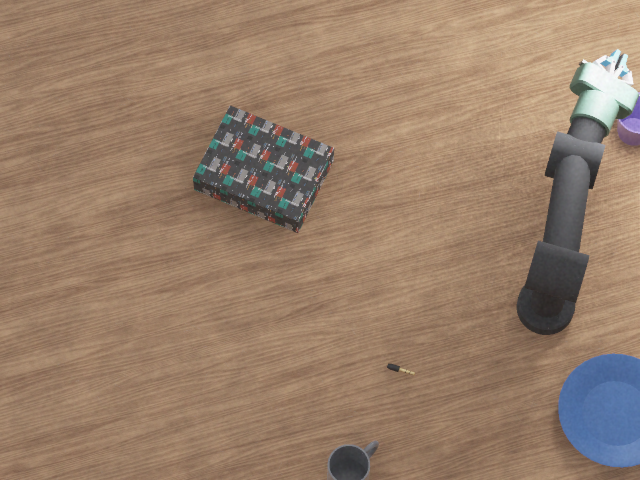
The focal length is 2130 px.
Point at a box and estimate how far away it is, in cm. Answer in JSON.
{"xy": [263, 169], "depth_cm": 390.5}
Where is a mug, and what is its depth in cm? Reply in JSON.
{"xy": [351, 462], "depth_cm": 375.2}
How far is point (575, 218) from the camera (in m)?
3.49
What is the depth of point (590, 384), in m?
3.81
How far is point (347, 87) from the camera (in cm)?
403.5
